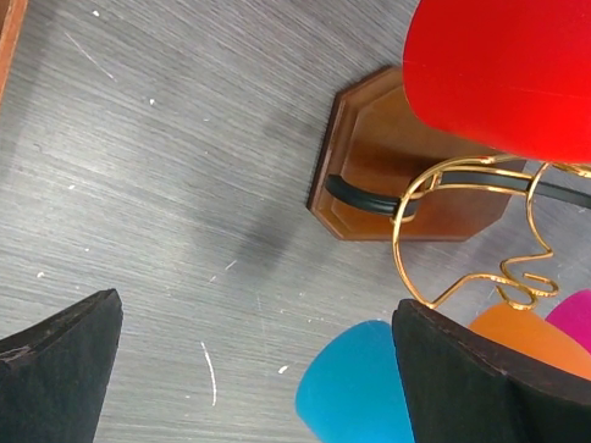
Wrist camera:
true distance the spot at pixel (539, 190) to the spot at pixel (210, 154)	282 mm
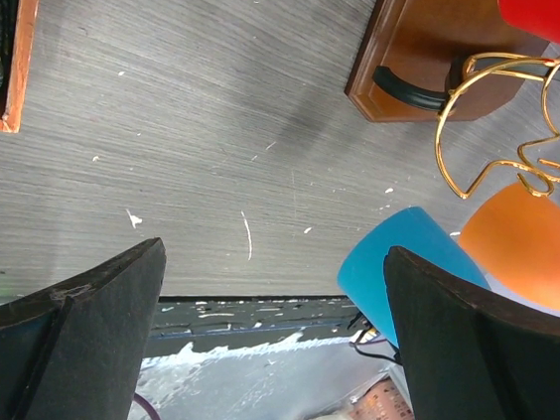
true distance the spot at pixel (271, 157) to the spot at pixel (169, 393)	416 mm
